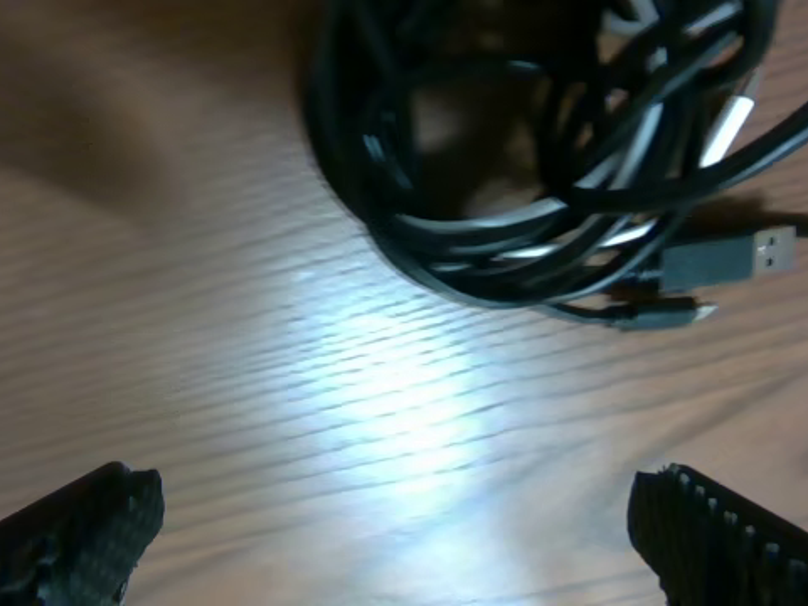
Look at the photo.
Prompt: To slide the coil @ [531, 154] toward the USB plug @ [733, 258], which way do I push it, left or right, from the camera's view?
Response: right

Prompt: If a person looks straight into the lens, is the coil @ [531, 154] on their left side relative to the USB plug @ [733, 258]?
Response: no

